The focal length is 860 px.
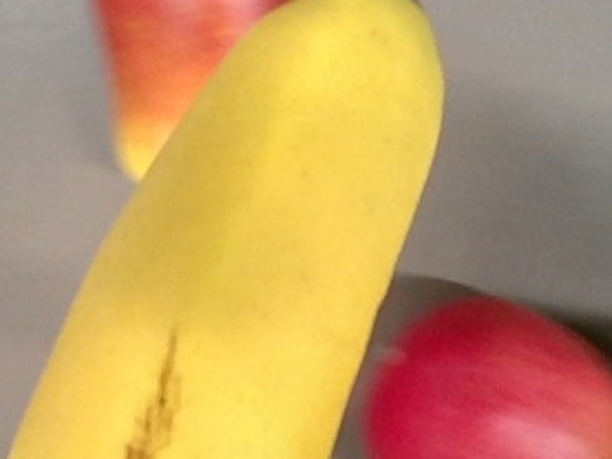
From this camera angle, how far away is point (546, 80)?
0.293 meters

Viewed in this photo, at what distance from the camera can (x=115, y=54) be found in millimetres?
253

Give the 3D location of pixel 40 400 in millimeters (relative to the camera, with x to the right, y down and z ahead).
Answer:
(-37, 24, 114)

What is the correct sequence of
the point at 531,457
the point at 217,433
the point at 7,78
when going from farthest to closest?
the point at 7,78, the point at 531,457, the point at 217,433

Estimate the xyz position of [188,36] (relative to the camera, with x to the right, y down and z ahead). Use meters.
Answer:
(-0.033, -0.053, 0.242)

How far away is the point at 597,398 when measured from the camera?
0.249 m

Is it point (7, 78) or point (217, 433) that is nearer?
point (217, 433)

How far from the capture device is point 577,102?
295 millimetres

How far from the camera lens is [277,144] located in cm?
12.3

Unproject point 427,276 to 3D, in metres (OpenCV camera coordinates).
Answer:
(0.041, 0.017, 0.305)

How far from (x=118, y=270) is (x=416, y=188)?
50 mm

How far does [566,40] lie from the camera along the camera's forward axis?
0.291 m

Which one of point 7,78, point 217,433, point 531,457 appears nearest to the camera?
point 217,433

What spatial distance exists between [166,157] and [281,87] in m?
0.020

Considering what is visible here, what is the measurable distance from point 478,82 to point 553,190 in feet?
0.143

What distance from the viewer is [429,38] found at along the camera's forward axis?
146mm

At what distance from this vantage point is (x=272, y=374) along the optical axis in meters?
0.110

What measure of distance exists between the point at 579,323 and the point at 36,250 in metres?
0.193

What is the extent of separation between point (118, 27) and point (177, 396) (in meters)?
0.167

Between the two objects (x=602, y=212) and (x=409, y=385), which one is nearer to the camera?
(x=409, y=385)

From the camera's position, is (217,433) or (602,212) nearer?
(217,433)

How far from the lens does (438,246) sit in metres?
0.303

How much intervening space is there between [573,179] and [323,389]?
0.668 ft
